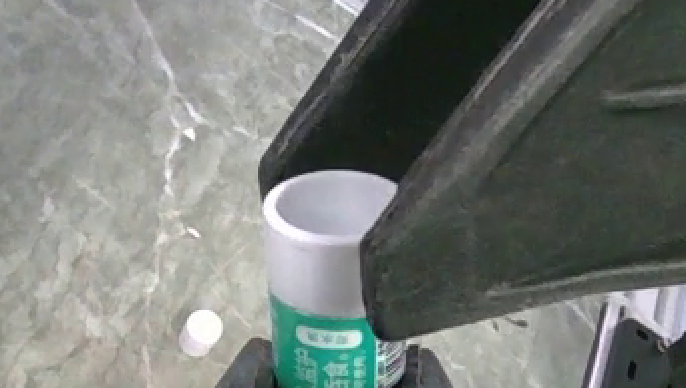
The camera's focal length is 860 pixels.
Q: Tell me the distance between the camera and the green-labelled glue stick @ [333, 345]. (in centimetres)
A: roughly 10.9 centimetres
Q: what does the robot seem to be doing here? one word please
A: grasping
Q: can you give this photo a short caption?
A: Dark gripper jaws close around a white and green tube above a grey-green marbled surface.
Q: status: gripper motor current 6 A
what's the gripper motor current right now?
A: The gripper motor current is 6 A.
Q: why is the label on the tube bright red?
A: The label on the tube is actually green, with white writing on it.
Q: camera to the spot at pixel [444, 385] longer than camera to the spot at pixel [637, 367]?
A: no
